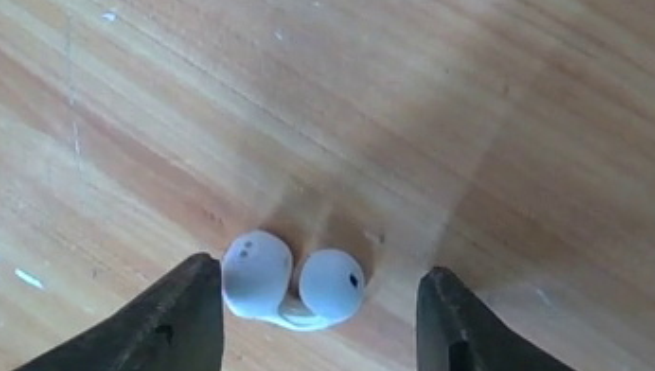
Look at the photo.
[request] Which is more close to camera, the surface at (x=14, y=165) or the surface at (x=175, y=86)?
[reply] surface at (x=175, y=86)
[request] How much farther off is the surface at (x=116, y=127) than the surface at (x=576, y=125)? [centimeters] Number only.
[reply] 4.1
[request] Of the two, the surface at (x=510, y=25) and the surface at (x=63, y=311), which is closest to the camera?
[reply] surface at (x=510, y=25)
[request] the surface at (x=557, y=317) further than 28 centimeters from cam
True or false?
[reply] False.
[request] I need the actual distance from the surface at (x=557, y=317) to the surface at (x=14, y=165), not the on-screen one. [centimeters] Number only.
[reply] 12.2
